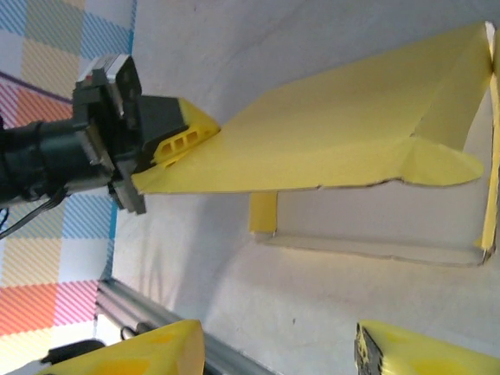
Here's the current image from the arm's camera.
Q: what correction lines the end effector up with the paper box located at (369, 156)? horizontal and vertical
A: 3.9 cm to the right; 3.0 cm up
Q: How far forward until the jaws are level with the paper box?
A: roughly 6.9 cm
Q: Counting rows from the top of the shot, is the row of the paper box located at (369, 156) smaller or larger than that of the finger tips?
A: smaller
